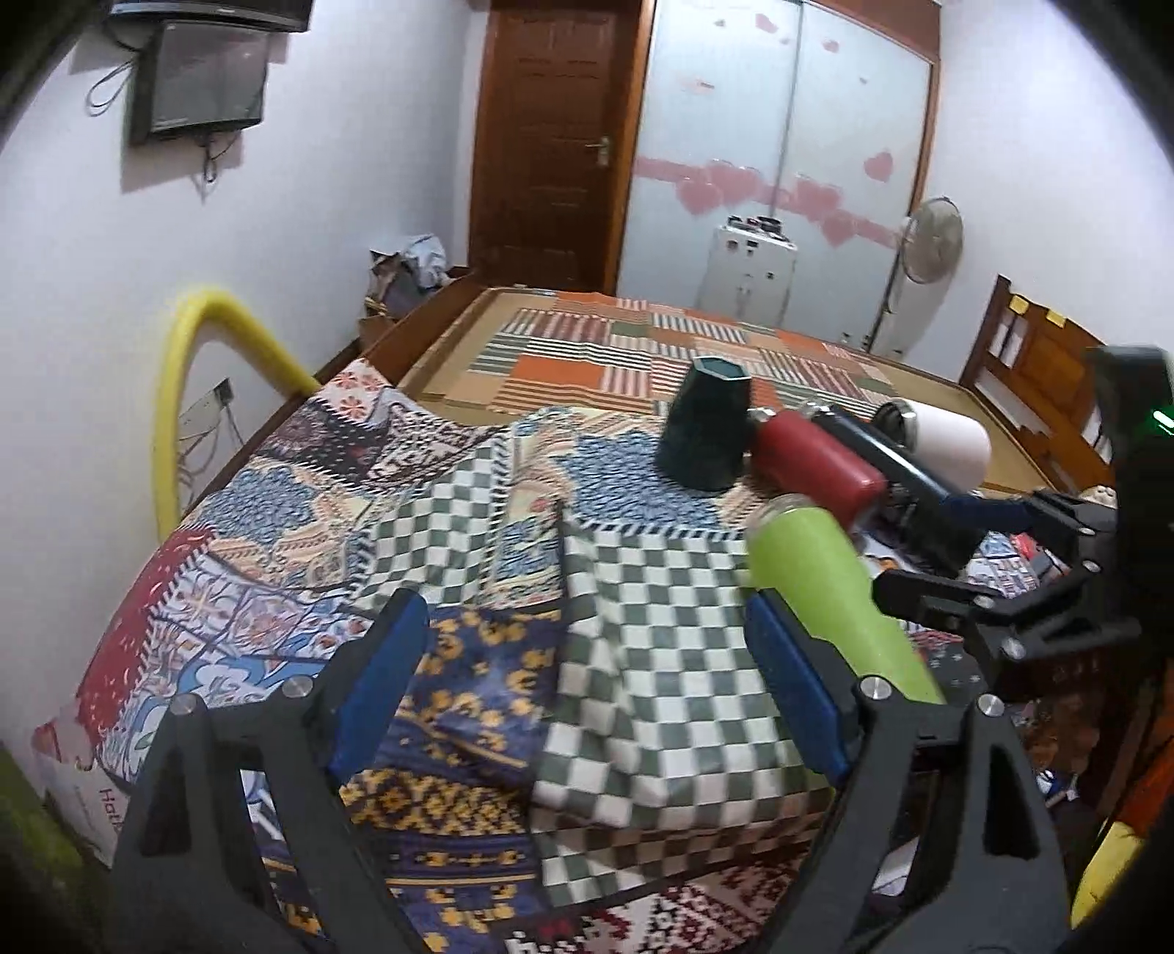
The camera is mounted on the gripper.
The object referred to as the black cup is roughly 101 mm long.
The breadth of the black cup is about 64 mm.
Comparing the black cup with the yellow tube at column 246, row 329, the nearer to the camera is the black cup.
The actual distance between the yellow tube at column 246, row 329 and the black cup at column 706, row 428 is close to 1194 mm.
